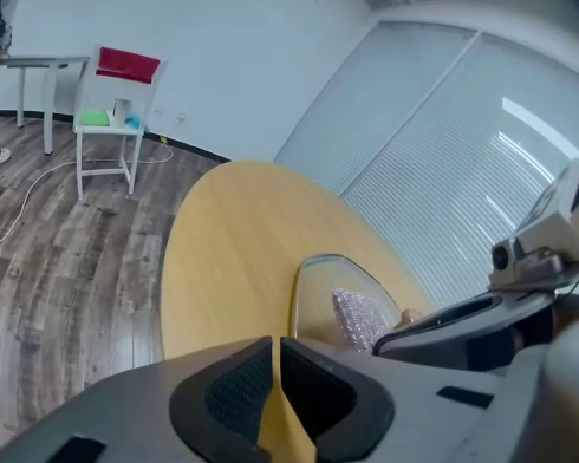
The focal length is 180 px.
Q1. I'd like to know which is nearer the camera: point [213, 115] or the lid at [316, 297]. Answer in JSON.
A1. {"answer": "lid at [316, 297]"}

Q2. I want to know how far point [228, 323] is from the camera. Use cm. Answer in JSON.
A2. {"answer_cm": 11.8}

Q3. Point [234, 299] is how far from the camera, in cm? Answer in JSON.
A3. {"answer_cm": 13.5}

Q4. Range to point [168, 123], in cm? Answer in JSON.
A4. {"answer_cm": 152.6}

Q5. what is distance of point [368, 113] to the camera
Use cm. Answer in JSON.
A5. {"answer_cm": 118.4}

